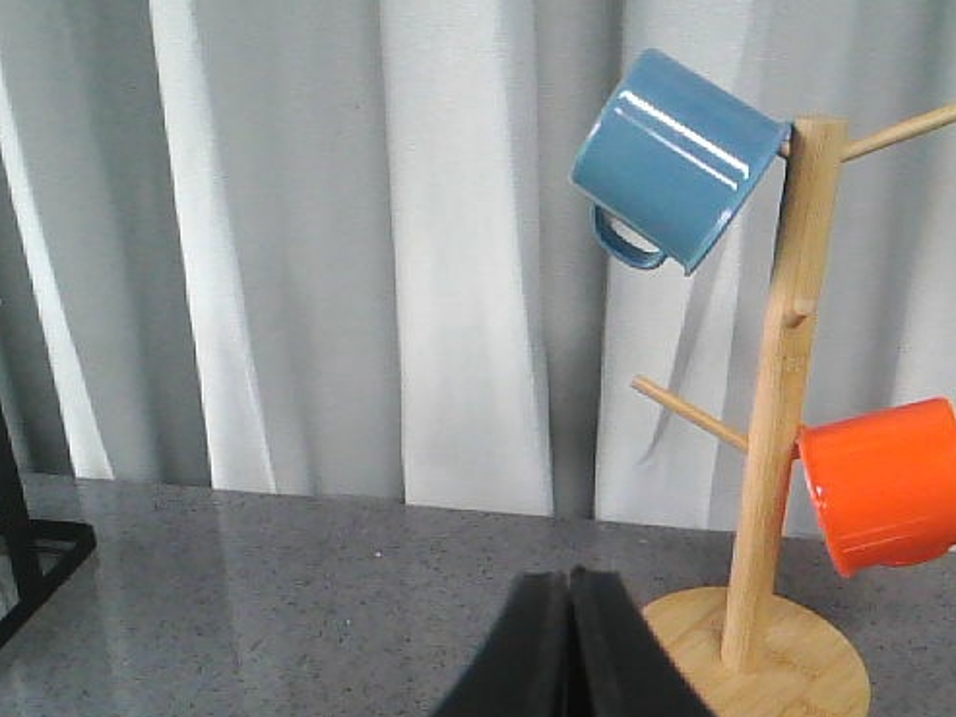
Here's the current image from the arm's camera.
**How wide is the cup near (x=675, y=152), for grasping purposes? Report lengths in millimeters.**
67

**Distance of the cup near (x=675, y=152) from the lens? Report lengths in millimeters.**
374

